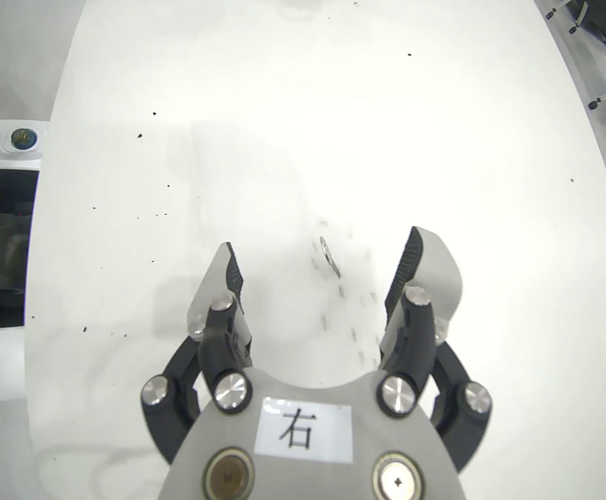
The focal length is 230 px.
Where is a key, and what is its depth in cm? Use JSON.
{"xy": [330, 258], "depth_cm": 15.7}
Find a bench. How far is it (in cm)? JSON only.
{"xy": [426, 118], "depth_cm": 19.9}
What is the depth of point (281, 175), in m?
0.166
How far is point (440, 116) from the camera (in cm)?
20.2
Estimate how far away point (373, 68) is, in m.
0.202
